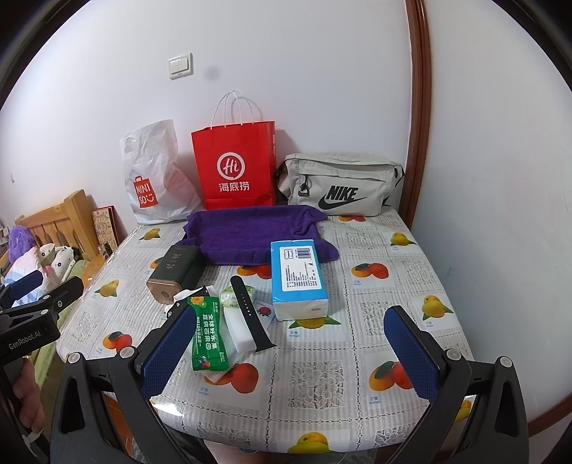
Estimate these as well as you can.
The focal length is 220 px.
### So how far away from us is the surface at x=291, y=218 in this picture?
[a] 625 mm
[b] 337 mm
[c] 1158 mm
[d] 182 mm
a

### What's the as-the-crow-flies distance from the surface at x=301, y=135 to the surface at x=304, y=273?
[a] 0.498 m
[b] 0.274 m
a

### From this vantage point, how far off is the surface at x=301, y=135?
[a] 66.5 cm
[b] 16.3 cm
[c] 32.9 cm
a

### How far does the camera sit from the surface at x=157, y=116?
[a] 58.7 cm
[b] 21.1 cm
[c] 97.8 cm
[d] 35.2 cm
a

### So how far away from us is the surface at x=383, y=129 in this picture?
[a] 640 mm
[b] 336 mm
a

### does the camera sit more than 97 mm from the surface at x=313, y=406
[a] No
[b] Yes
b

